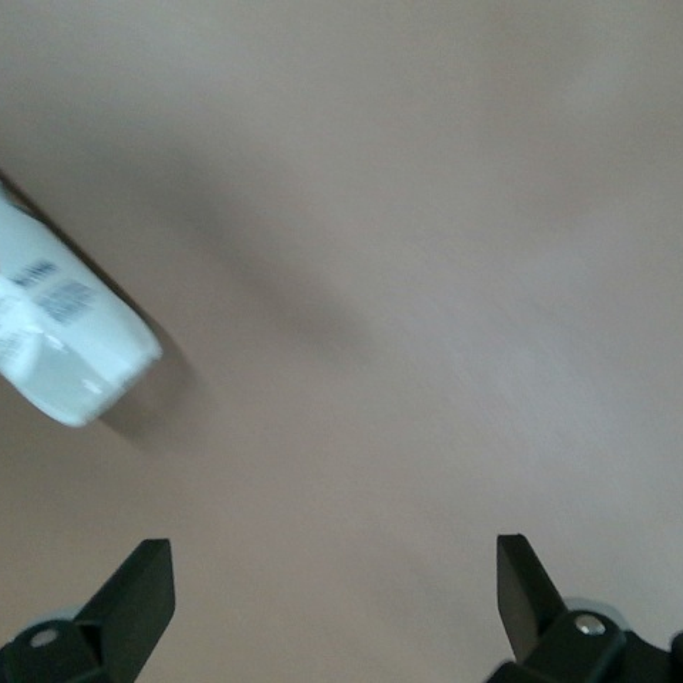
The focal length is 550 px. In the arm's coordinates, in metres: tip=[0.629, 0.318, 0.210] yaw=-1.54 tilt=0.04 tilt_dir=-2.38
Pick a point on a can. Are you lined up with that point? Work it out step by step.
Can: at (20, 305)
Going straight down, the gripper lands at: (343, 386)
Gap right in the picture ~ -0.175 m
Gap up in the picture ~ 0.062 m
Picture right, in the arm's axes = (cos(yaw), sin(yaw)) = (cos(-1.54), sin(-1.54)) = (0.031, -1.000)
Picture up, in the arm's axes = (-sin(yaw), cos(yaw)) = (1.000, 0.031)
Move = gap right * picture right + gap up * picture up = -0.175 * (0.031, -1.000) + 0.062 * (1.000, 0.031) = (0.057, 0.177) m
Target = tip + move = (0.629, 0.318) + (0.057, 0.177) = (0.686, 0.495) m
Distance to move = sqrt(0.057**2 + 0.177**2) = 0.186 m
Lined up (within 0.02 m)? 0.186 >= 0.02, so no
